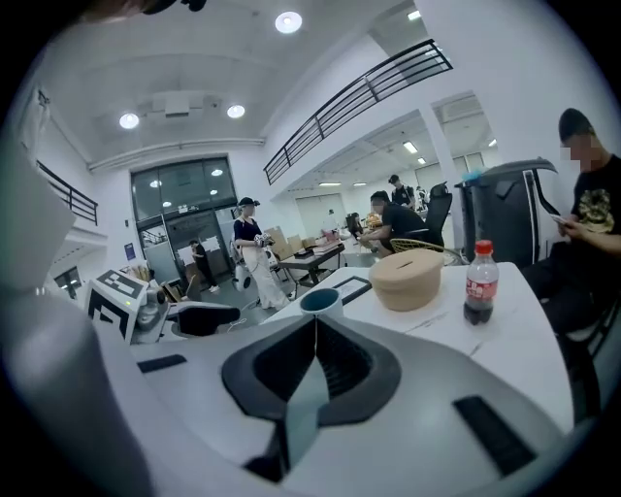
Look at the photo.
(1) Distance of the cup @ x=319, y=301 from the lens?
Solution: 0.29 m
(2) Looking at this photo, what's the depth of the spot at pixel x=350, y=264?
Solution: 3.12 m
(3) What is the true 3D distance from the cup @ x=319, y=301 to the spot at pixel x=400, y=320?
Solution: 0.19 m
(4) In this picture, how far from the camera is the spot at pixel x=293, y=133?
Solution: 3.77 m
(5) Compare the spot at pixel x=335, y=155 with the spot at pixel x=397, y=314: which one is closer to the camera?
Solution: The spot at pixel x=397, y=314
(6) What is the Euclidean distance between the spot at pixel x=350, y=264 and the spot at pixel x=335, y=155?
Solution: 2.48 m
